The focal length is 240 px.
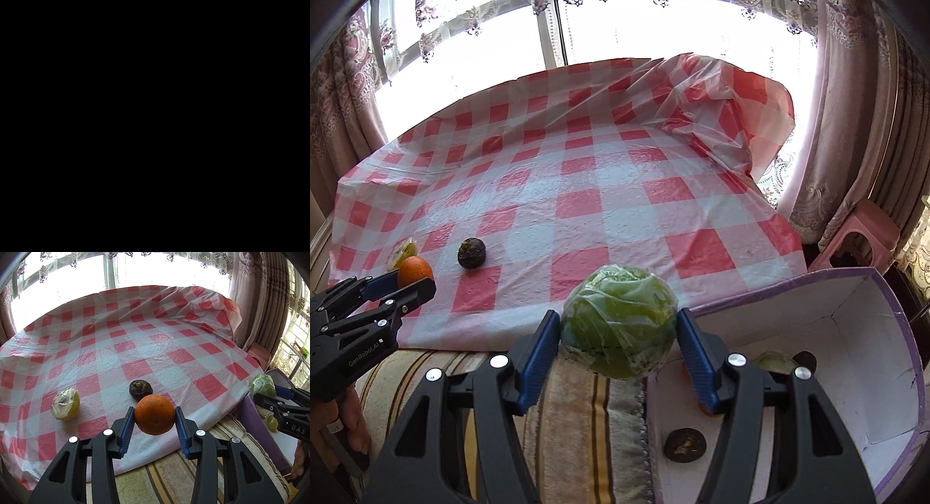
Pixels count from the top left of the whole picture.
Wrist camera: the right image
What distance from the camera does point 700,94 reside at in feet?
0.99

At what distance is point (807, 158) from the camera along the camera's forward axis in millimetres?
704

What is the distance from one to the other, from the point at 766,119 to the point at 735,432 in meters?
0.39

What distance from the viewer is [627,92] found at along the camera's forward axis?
0.48m

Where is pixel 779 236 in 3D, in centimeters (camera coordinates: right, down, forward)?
(17.4, -2.0, 21.8)

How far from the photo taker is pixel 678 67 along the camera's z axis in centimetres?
35.5

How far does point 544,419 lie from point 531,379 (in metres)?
0.09

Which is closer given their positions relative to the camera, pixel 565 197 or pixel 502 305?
pixel 502 305

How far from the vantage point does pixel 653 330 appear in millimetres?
100

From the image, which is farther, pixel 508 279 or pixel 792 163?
pixel 792 163

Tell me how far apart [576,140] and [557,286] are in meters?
0.37

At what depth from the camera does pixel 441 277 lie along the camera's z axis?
0.756 ft

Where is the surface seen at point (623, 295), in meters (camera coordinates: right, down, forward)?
(0.002, 0.017, 0.102)

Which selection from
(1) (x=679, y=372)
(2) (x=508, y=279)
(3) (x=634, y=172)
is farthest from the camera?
(3) (x=634, y=172)

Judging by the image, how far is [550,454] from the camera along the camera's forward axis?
106 millimetres

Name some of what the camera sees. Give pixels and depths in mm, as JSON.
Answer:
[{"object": "dark fruit", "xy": [684, 445], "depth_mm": 167}]

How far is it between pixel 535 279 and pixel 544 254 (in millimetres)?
32

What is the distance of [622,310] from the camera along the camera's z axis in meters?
0.10
